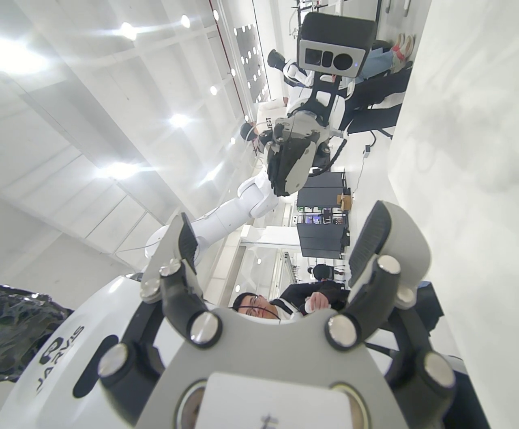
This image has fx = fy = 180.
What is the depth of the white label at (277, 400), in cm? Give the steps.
True size ≈ 3.8 cm
Edges: (202, 400), (348, 400)
Size in pixels = 348 - 202 = 146 px
Depth = focal length * true size / size in pixels = 180 * 3.8 / 146 = 4.7 cm
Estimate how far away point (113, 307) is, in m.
0.33
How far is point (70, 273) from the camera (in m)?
3.13
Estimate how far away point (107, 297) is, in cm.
35.9
